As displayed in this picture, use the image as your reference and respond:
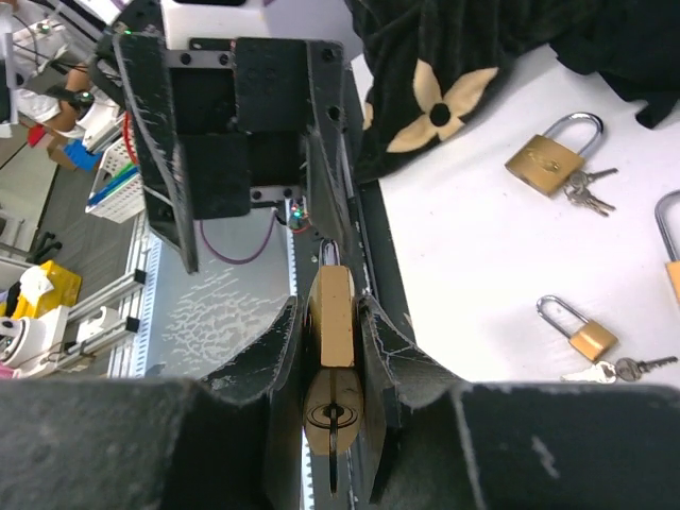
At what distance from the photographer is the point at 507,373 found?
406 millimetres

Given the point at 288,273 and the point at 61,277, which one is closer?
the point at 288,273

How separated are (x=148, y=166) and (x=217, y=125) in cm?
5.1

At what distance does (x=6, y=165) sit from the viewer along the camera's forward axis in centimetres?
430.7

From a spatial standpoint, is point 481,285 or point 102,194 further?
point 102,194

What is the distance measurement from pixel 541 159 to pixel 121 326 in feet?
2.51

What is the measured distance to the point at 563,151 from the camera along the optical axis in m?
0.45

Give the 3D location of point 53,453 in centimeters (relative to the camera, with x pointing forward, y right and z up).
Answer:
(3.1, -2.2, -1.5)

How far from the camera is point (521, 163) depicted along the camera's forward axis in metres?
0.47

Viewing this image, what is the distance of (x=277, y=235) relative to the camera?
677 mm

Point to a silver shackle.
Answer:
[328, 253]

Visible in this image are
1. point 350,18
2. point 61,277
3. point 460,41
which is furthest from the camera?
point 61,277

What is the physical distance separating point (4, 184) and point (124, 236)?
2.43 meters

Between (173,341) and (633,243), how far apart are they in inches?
26.67

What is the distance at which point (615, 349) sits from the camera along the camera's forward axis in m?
0.36

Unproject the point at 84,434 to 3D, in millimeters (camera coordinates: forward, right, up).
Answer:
(32, -20, -14)

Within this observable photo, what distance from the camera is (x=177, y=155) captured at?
0.20 m

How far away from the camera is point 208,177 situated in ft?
0.78
